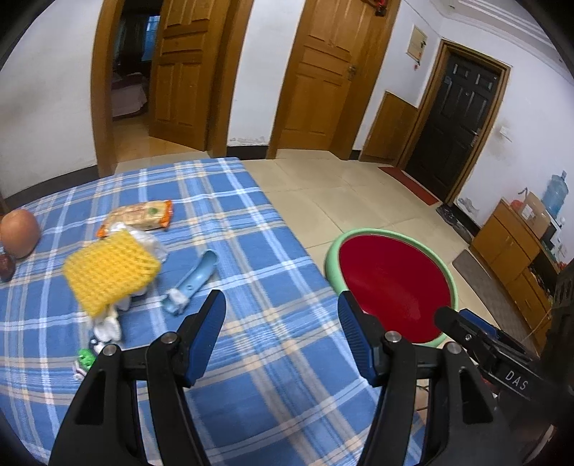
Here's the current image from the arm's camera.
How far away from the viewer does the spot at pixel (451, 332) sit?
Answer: Its depth is about 0.12 m.
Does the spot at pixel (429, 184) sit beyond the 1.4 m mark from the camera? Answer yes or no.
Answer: Yes
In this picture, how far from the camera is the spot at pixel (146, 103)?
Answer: Looks like 2.25 m.
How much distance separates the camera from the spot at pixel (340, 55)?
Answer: That's 1.47 m.
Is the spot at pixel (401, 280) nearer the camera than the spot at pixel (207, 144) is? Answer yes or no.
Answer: Yes
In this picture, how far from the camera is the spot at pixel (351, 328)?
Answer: About 0.09 m from the camera.
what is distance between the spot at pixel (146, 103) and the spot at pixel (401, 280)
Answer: Somewhere around 3.50 m.
